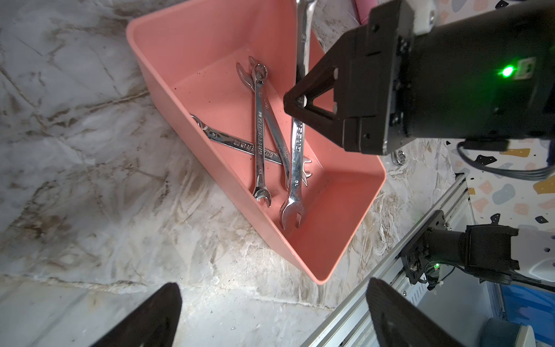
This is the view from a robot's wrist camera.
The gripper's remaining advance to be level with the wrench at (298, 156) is 0.137 m.
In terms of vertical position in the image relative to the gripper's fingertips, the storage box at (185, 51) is further up.
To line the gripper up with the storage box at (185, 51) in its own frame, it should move 0.078 m left and 0.105 m up.
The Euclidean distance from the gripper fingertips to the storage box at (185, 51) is 0.190 m.
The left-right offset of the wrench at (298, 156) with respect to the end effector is 0.026 m right.
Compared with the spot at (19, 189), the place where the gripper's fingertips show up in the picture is lower.
